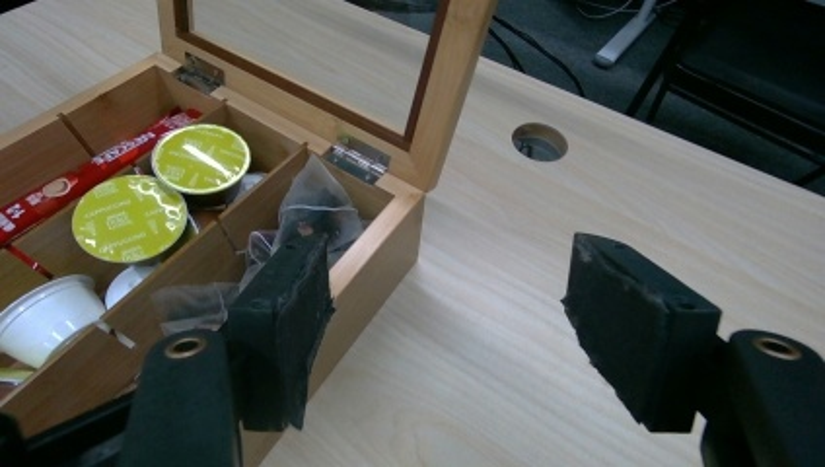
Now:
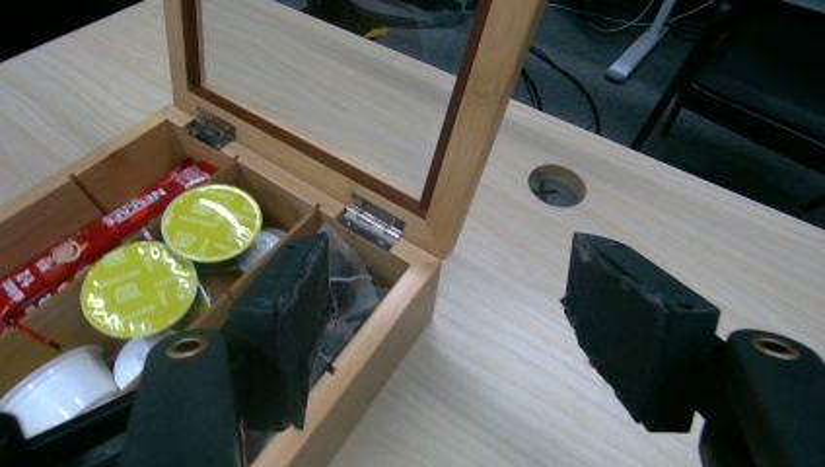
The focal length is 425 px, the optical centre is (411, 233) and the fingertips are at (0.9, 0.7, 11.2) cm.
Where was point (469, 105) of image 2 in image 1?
[450, 31]
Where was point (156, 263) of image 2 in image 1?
[146, 196]
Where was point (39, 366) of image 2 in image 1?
[31, 290]
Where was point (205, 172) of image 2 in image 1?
[194, 118]
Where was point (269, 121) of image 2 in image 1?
[258, 65]
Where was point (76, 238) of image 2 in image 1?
[66, 176]
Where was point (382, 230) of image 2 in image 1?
[367, 166]
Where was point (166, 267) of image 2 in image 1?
[156, 201]
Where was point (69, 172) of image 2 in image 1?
[57, 111]
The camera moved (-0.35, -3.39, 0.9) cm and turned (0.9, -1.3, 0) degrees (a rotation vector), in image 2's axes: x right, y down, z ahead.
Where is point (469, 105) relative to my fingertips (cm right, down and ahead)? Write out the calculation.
Match in image 1: (450, 31)
Lens distortion: small
Corrected for the turn = (450, 31) rotated by (-0.9, 1.3, 0) degrees = (459, 39)
Shift in y = 39 − 105 = -66 px
Pixels from centre = 39 − 233 = -194 px
Depth = (focal length × move down − pixels from centre × move ahead) / shift = (425 × (-3.39) − (-194) × 0.9) / (-66) = (-1440.75 − (-174.6)) / (-66) = -1266.15 / (-66) = 19.2 cm
Right of the camera = (x − centre x) × depth / focal length = (469 − 411) × 19.2 / 425 = 2.6 cm
Down from the camera = (y − centre y) × depth / focal length = (105 − 233) × 19.2 / 425 = -5.8 cm
Offset = (right, down, depth) − fingertips = (2.6, -5.8, 19.2) − (0.9, 0.7, 11.2) = (1.7, -6.5, 8.0) cm
Between the fingers? no
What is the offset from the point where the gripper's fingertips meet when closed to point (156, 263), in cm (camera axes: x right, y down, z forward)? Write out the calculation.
Match in image 1: (146, 196)
Lens distortion: small
Corrected for the turn = (146, 196) rotated by (-0.9, 1.3, 0) degrees = (160, 203)
Shift in y = 203 − 263 = -60 px
Pixels from centre = 203 − 233 = -30 px
Depth = (focal length × move down − pixels from centre × move ahead) / shift = (425 × (-3.39) − (-30) × 0.9) / (-60) = (-1440.75 − (-27)) / (-60) = -1413.75 / (-60) = 23.6 cm
Right of the camera = (x − centre x) × depth / focal length = (156 − 411) × 23.6 / 425 = -14.2 cm
Down from the camera = (y − centre y) × depth / focal length = (263 − 233) × 23.6 / 425 = 1.7 cm
Offset = (right, down, depth) − fingertips = (-14.2, 1.7, 23.6) − (0.9, 0.7, 11.2) = (-15.1, 1.0, 12.4) cm
Between the fingers? no
